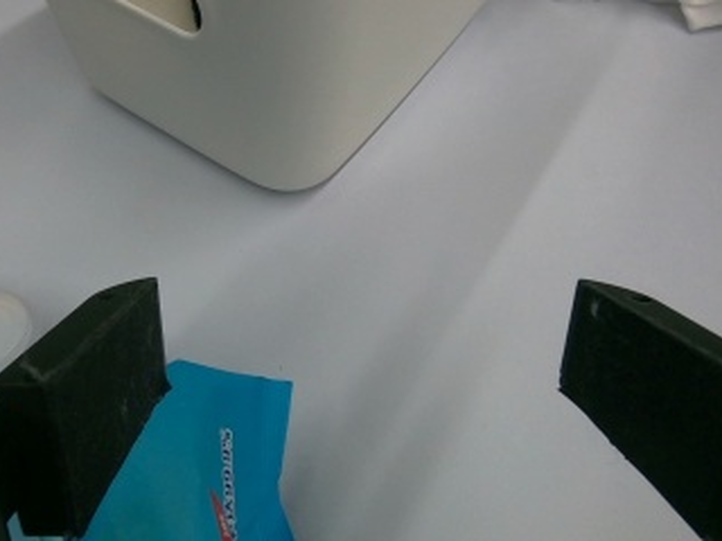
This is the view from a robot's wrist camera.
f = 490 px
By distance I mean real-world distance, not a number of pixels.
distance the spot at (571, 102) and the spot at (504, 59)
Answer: Approx. 52 mm.
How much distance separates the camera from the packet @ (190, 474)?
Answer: Approx. 136 mm.
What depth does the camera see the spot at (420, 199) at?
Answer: Approx. 262 mm.
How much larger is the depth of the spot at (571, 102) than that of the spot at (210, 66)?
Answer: Approx. 127 mm.
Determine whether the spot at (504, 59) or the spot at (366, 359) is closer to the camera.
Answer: The spot at (366, 359).
